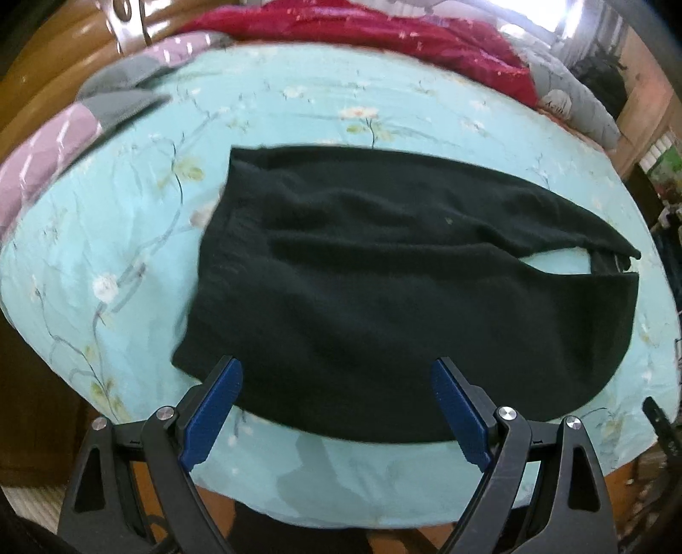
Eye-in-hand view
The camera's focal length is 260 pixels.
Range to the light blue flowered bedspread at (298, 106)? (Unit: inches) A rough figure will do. About 14 inches from the camera.
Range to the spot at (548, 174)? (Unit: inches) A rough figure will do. About 14 inches from the camera.
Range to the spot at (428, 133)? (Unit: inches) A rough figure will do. About 13 inches from the camera.
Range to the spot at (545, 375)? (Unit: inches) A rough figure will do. About 6 inches from the camera.
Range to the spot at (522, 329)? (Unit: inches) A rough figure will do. About 7 inches from the camera.
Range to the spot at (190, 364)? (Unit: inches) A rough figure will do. About 6 inches from the camera.
